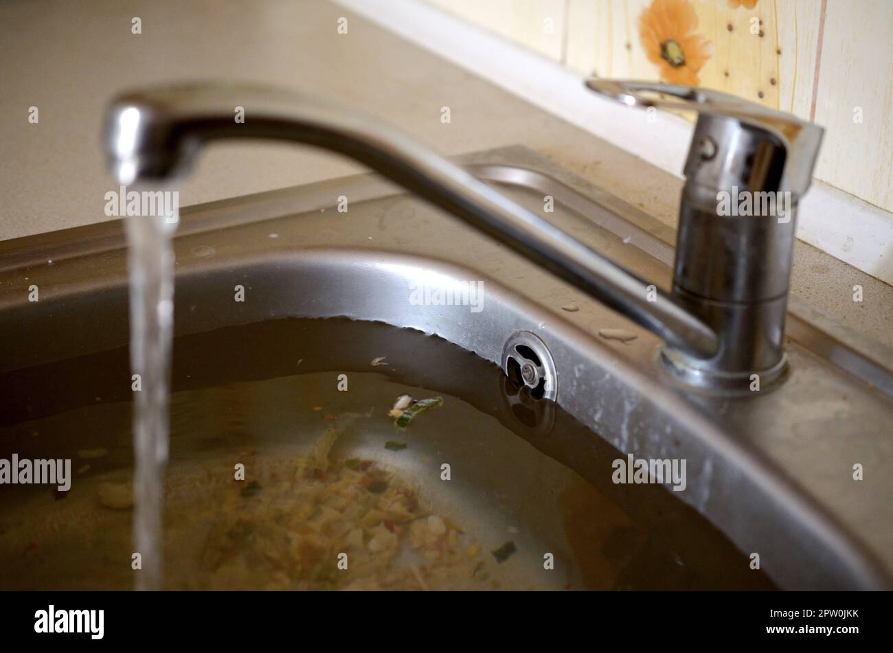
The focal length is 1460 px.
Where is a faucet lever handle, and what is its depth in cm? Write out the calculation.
Location: (729, 131)
Edge pixels: (591, 77), (815, 165)
Size in the image = √((815 − 591)² + (165 − 77)²) = 241 px
Physical size ≈ 8.8 cm
Depth = focal length × physical size ÷ size in the image = 1460 × 8.8 ÷ 241 = 53.3 cm
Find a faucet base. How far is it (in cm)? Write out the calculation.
Location: (720, 376)
Edge pixels: (660, 366), (782, 382)
Size in the image = √((782 − 660)² + (382 − 366)²) = 123 px
Physical size ≈ 5.0 cm
Depth = focal length × physical size ÷ size in the image = 1460 × 5.0 ÷ 123 = 59.3 cm
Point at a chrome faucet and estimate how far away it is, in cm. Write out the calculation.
Location: (711, 245)
Edge pixels: (110, 106), (786, 261)
Size in the image = √((786 − 110)² + (261 − 106)²) = 694 px
Physical size ≈ 25.4 cm
Depth = focal length × physical size ÷ size in the image = 1460 × 25.4 ÷ 694 = 53.4 cm
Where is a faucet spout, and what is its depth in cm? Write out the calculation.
Location: (395, 155)
Edge pixels: (127, 93), (716, 338)
Size in the image = √((716 − 127)² + (338 − 93)²) = 638 px
Physical size ≈ 20.0 cm
Depth = focal length × physical size ÷ size in the image = 1460 × 20.0 ÷ 638 = 45.8 cm
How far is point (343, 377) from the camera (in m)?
0.683
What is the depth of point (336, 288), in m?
0.722
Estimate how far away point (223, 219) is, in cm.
74.4
